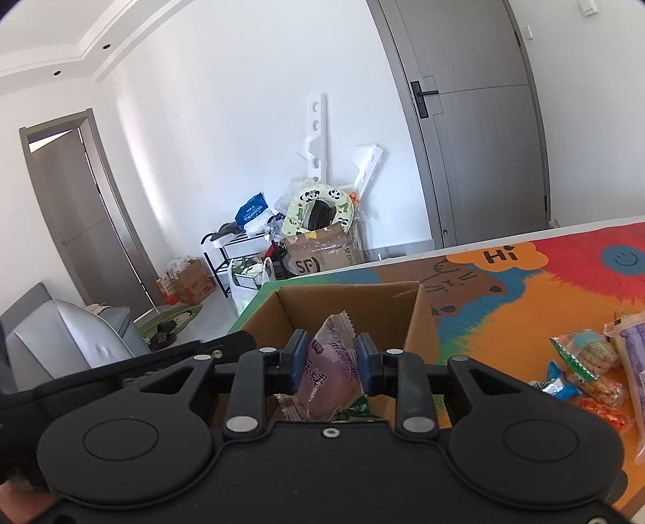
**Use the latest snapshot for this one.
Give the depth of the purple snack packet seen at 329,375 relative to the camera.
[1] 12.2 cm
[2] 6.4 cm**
[1]

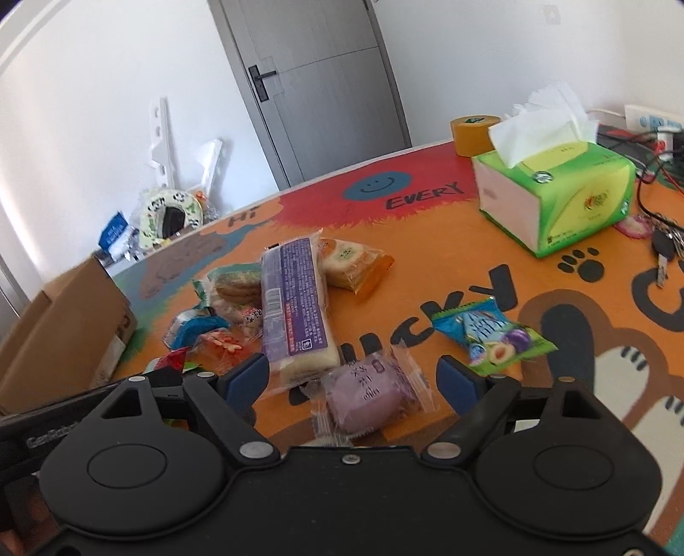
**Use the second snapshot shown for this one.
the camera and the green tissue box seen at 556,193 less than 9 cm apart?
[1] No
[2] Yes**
[1]

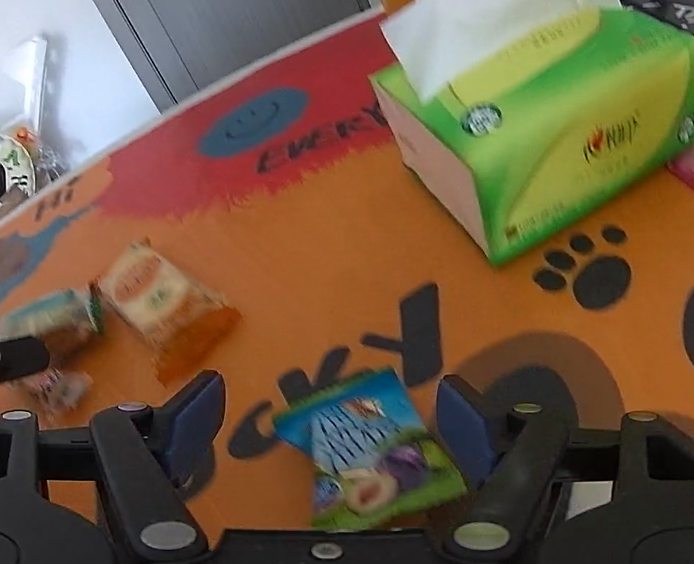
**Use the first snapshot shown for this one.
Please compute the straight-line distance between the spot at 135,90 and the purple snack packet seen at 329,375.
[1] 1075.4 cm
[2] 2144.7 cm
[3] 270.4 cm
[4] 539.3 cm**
[3]

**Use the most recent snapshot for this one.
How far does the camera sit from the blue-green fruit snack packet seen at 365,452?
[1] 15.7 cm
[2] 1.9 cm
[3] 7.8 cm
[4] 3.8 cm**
[1]

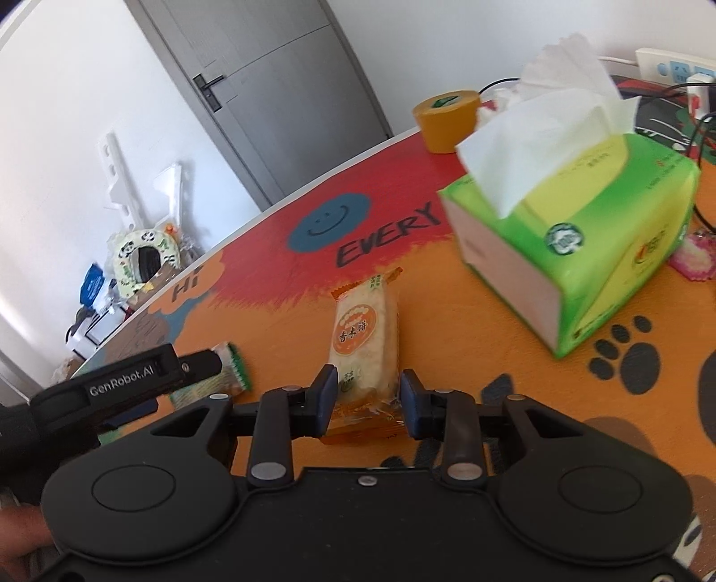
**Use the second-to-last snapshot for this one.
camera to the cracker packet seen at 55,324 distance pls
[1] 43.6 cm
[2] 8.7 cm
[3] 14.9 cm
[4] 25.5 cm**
[4]

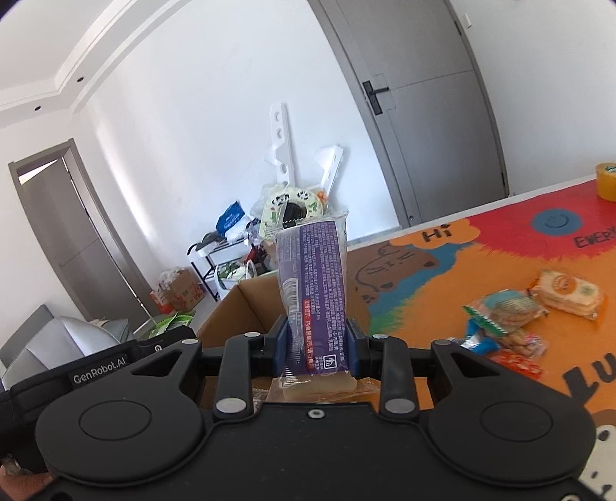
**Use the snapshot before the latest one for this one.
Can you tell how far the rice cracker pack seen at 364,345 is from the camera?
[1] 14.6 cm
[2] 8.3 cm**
[1]

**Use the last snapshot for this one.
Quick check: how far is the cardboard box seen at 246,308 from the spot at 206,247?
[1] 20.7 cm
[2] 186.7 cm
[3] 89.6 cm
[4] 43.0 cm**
[2]

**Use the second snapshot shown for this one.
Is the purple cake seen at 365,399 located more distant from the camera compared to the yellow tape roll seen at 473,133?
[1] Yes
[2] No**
[2]

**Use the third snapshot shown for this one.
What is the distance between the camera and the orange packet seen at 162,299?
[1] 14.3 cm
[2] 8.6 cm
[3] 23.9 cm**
[3]

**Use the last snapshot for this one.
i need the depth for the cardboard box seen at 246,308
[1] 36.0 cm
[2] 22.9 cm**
[1]

